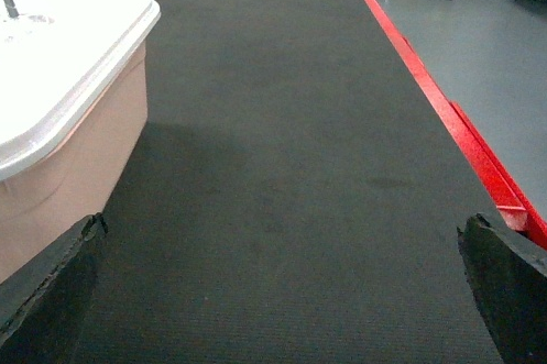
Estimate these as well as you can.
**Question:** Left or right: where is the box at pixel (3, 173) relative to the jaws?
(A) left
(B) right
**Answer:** A

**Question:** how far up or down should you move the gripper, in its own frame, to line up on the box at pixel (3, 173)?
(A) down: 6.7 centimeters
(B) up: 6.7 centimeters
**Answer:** A

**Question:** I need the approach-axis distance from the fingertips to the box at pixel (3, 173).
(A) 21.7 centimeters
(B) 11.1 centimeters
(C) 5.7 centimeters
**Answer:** B

